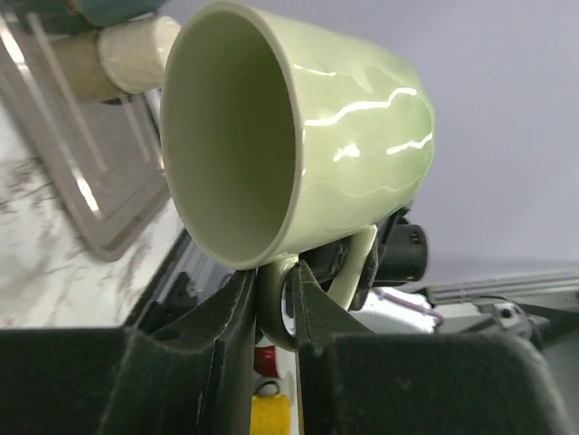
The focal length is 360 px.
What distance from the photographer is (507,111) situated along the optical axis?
1.981ft

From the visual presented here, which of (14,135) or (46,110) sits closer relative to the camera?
(14,135)

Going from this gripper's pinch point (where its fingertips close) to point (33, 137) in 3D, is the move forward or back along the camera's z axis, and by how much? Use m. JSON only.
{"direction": "forward", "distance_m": 0.176}

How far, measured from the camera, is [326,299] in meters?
0.098

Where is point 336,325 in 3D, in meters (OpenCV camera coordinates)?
(0.010, 0.023, 0.080)

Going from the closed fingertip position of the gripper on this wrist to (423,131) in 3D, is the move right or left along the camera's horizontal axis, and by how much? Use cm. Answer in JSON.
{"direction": "right", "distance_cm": 5.7}

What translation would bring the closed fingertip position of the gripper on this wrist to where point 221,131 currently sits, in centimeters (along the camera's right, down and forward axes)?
(-2.4, -5.8, 0.4)

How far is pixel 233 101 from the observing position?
5.85 inches

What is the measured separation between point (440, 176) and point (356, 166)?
63.4 cm

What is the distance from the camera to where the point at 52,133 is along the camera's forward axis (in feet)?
1.153

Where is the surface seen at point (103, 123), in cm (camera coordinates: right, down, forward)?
(-23.4, -12.2, 43.6)

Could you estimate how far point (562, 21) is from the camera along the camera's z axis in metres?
0.530

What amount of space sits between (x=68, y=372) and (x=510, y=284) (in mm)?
908

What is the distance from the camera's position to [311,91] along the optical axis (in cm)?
9.1

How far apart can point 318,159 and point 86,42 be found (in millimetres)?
461

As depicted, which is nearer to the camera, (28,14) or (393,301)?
(28,14)

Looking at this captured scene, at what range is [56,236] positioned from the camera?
13.61 inches

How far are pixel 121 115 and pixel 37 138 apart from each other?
0.161 metres

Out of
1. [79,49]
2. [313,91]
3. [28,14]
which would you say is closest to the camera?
[313,91]

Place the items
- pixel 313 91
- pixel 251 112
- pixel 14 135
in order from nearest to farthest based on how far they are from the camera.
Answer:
1. pixel 313 91
2. pixel 251 112
3. pixel 14 135

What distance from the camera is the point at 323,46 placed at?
10.1cm

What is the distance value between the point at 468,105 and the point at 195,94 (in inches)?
23.52

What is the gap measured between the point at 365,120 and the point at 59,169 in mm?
356

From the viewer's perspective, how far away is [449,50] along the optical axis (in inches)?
22.24

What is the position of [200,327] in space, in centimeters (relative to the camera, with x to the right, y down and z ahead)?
(-2.0, 2.3, 7.8)

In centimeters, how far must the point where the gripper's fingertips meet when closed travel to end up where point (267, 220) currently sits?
2.0

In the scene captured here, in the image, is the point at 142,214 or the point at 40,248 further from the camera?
the point at 142,214
